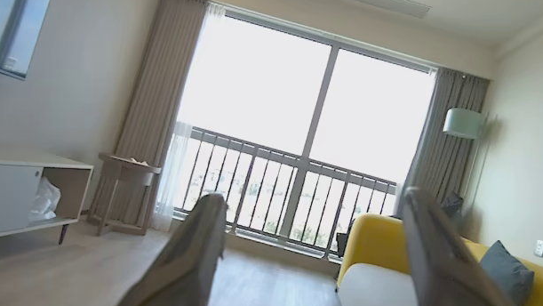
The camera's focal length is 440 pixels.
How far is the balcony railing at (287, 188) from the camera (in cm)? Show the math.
True size ≈ 73.5 cm
Edge pixels: (274, 238), (297, 154)
Size in the image = √((297 − 274)² + (238 − 154)²) = 87 px
Distance = focal length × true size / size in the image = 440 × 73.5 / 87 = 371.7 cm
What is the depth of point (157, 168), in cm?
327.9
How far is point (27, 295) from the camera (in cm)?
177.0
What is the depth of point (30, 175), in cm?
204.0
